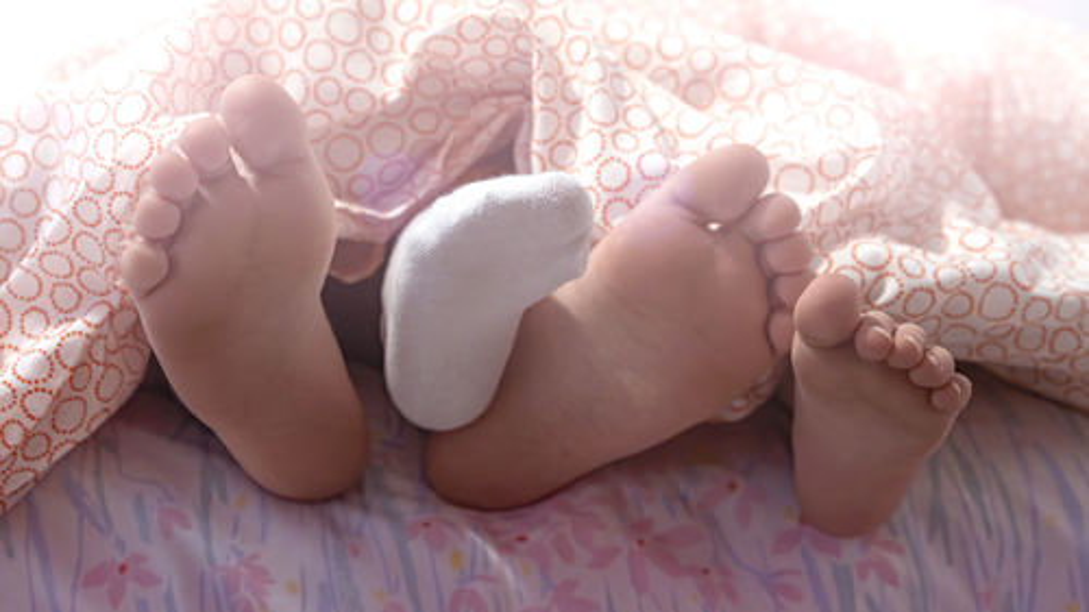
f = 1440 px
### Can I get the width of the white sock?
2.2 inches.

### Work out how far the white sock is from the camera's viewpoint.
22.1 inches.

